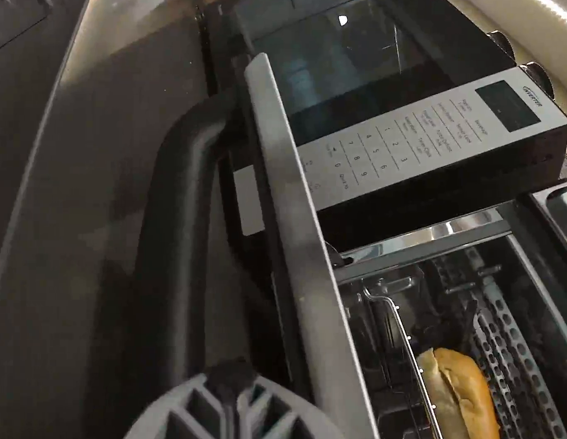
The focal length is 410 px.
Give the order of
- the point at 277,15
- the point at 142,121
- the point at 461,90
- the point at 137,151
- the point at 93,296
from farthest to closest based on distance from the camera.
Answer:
the point at 277,15 → the point at 461,90 → the point at 142,121 → the point at 137,151 → the point at 93,296

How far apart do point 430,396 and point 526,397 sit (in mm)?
99

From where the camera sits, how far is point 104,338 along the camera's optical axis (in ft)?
0.451

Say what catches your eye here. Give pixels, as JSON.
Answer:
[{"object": "handle bar", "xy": [178, 263]}]

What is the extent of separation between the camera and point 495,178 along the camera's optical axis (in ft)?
1.143

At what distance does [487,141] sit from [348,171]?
0.372 feet

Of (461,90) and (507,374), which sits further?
(461,90)

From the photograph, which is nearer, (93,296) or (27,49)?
(93,296)

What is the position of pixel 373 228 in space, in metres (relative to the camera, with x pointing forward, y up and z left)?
(0.360, -0.007, -0.080)

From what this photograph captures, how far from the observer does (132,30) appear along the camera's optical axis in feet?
1.029

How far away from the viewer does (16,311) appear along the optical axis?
106 mm

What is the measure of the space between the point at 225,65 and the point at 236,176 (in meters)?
0.210

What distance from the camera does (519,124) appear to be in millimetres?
334

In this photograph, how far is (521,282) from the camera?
30.7cm

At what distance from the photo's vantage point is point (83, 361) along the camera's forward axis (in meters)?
0.123

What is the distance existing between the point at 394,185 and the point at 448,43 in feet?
0.618

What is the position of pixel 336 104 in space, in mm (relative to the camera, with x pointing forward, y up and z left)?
(418, 117, -54)

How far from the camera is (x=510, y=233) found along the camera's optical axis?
0.315m
